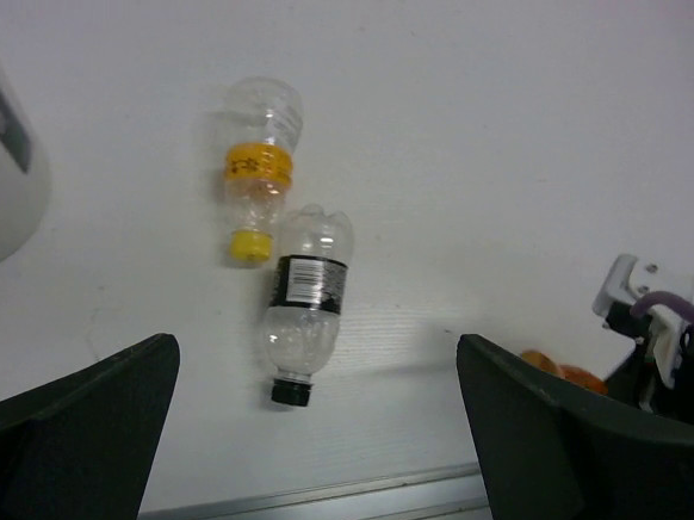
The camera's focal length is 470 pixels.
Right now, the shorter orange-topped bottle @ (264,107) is 27.6 cm from the gripper tips.
